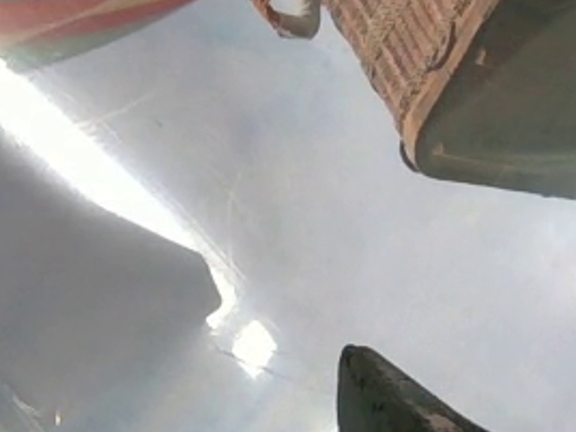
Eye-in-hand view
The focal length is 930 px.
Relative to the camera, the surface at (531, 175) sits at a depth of 199 millimeters.
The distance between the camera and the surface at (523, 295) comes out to 206 millimeters.
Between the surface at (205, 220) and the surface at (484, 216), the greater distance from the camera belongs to the surface at (484, 216).
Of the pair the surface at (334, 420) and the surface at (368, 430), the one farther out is the surface at (334, 420).
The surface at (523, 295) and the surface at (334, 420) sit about 51 millimeters from each other.
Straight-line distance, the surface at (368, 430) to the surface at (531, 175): 94 millimeters.
